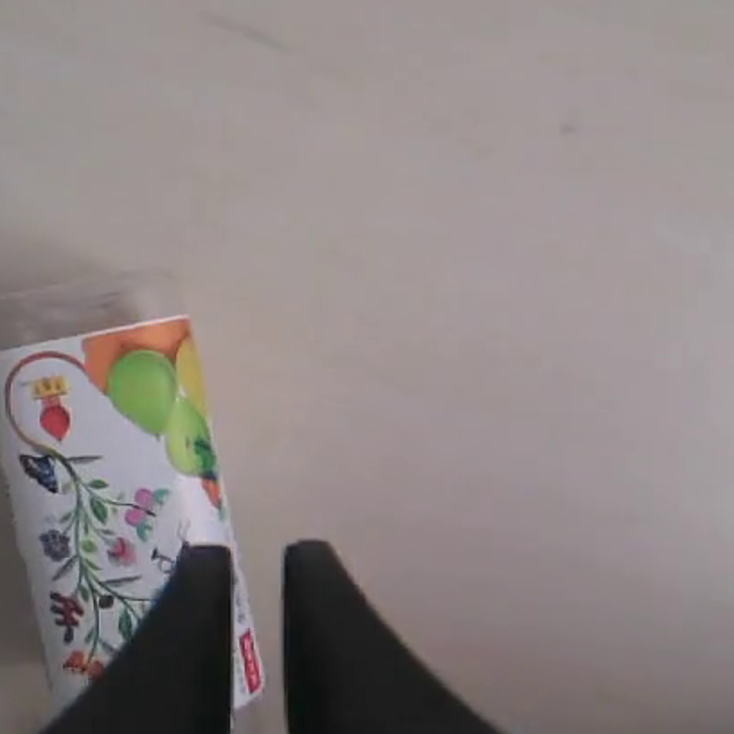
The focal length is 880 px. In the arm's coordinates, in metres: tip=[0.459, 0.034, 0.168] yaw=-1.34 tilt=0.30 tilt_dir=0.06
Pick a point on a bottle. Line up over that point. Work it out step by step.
Bottle: pixel (92, 375)
Where the gripper would land: (218, 448)
Gap right in the image ≈ -0.036 m
Gap up in the image ≈ 0.021 m
Image right, in the arm's axes = (cos(yaw), sin(yaw)) = (cos(-1.34), sin(-1.34)) = (0.229, -0.973)
Image up, in the arm's axes = (-sin(yaw), cos(yaw)) = (0.973, 0.229)
Move = gap right × image right + gap up × image up = -0.036 × (0.229, -0.973) + 0.021 × (0.973, 0.229) = (0.012, 0.040) m
New position = tip + move = (0.459, 0.034) + (0.012, 0.040) = (0.471, 0.074) m
Length of the move = √(0.012² + 0.040²) = 0.042 m
Lined up already (within 0.02 m)? 0.042 ≥ 0.02, so no
